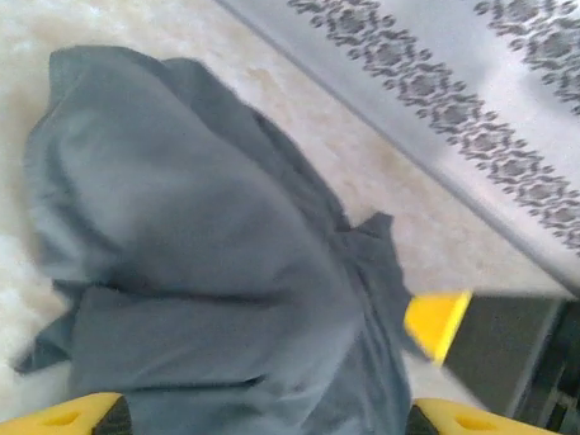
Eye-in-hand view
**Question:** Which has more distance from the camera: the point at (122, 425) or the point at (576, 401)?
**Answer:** The point at (576, 401)

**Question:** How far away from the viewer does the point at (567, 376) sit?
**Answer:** Approximately 202 millimeters

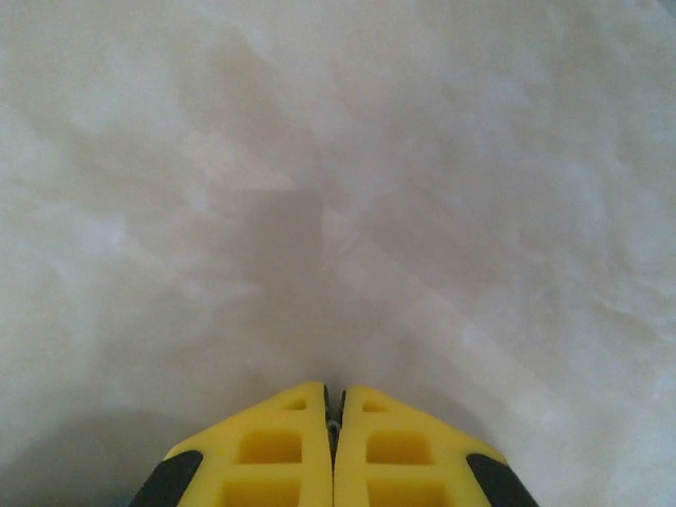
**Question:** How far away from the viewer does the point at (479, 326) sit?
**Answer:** Approximately 101 millimeters

